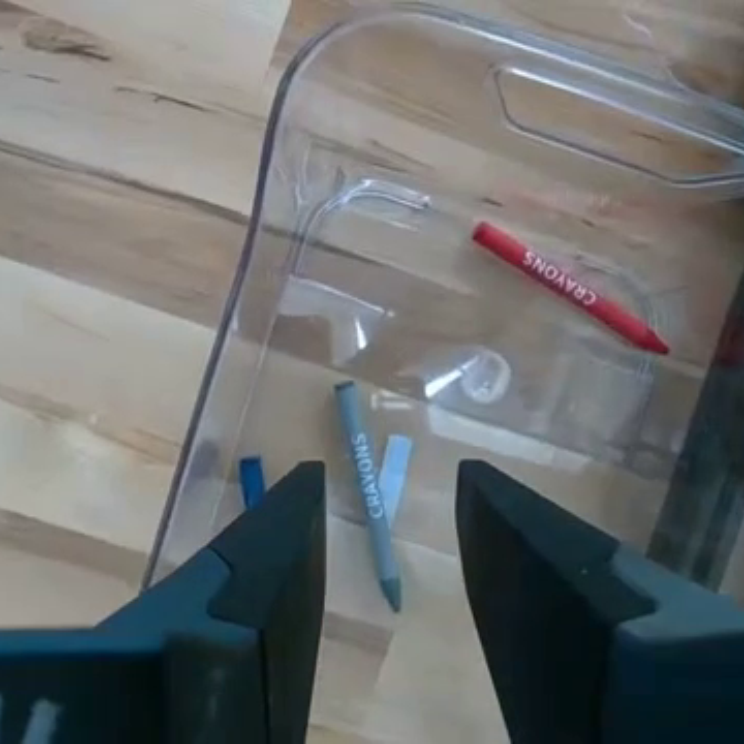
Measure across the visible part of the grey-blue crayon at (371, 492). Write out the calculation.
Physical size ≈ 9.0 cm
Endpoints: (346, 383), (398, 609)
Size in the image = √((398 - 346)² + (609 - 383)²) = 232 px
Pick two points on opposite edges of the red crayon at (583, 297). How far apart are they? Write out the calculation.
Physical size ≈ 8.8 cm
Endpoints: (475, 227), (666, 350)
Size in the image = √((666 - 475)² + (350 - 227)²) = 227 px
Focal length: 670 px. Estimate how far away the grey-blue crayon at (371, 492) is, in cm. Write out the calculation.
Depth = focal length · physical size / size in the image = 670 · 9.0 / 232 = 26.0 cm
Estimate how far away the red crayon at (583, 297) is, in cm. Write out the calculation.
Depth = focal length · physical size / size in the image = 670 · 8.8 / 227 = 26.0 cm
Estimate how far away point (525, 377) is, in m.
0.264
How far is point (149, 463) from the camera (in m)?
0.252
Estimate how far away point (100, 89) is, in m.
0.246
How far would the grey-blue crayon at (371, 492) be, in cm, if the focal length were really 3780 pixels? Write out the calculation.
Depth = focal length · physical size / size in the image = 3780 · 9.0 / 232 = 146.6 cm
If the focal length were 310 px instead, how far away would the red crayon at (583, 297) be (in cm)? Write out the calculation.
Depth = focal length · physical size / size in the image = 310 · 8.8 / 227 = 12.0 cm
